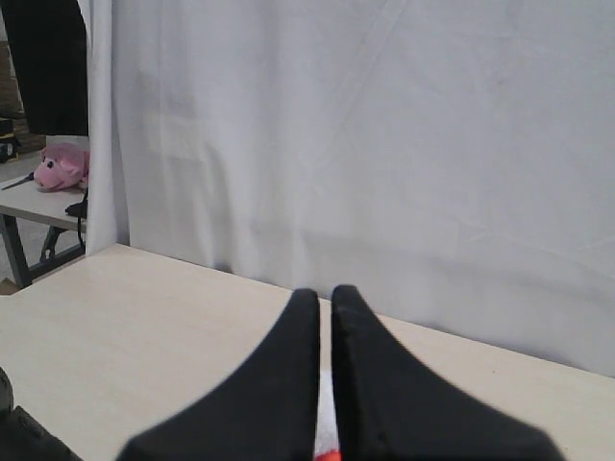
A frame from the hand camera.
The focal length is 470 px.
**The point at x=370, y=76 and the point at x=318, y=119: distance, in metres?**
Close to 0.11 m.

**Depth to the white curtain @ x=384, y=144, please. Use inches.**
Around 28 in.

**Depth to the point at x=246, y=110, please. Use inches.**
It's about 31 in away.

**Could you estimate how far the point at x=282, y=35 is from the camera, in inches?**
I'd say 29 in.

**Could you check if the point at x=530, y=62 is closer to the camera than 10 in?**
No.

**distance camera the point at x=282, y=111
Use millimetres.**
770 mm from the camera.

